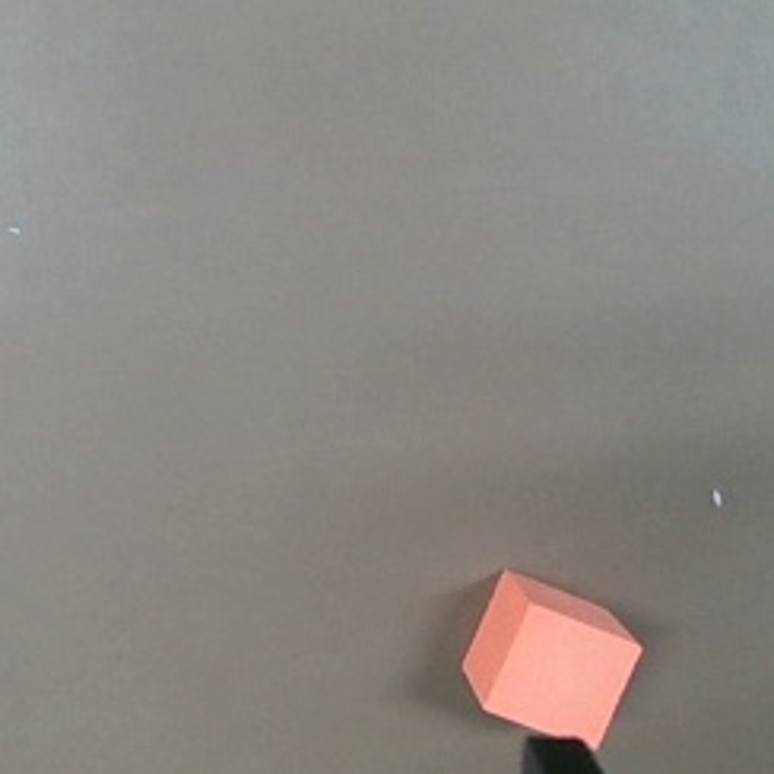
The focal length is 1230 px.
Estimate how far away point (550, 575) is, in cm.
66.5
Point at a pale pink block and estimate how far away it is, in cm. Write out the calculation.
Pixel: (550, 661)
Endpoints: (479, 632), (622, 692)
Size in the image = sqrt((622 - 479)**2 + (692 - 632)**2) = 155 px
Actual size ~ 7.6 cm
Depth = focal length * actual size / size in the image = 1230 * 7.6 / 155 = 60.3 cm
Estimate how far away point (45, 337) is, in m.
0.647
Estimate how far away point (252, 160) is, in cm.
63.9
